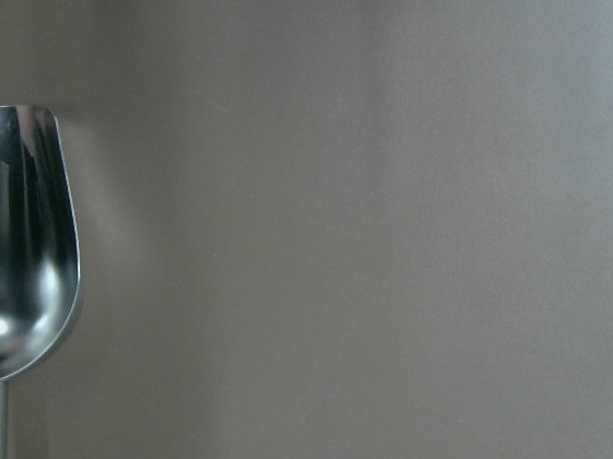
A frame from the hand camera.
What's the z-distance of the point at column 467, row 39 from the camera? (Unit: m)
Answer:
0.289
In this picture, how far from the camera is the point at column 363, row 450? (Unit: m)
Answer:
0.295
Let me check the distance from the point at column 588, row 6 to the point at column 160, row 309. (Unit: m)
Answer:
0.306
Please report the distance between the lens and the point at column 160, row 309. (Unit: m)
Answer:
0.291
I'd like the distance from the camera to the point at column 114, row 388. (Unit: m)
Answer:
0.292
If I'm looking through this camera, how far away is the point at column 588, row 6? (Unit: m)
Answer:
0.290
Please tell me the depth of the point at column 242, row 164 as seen from the camera. (Unit: m)
Answer:
0.290
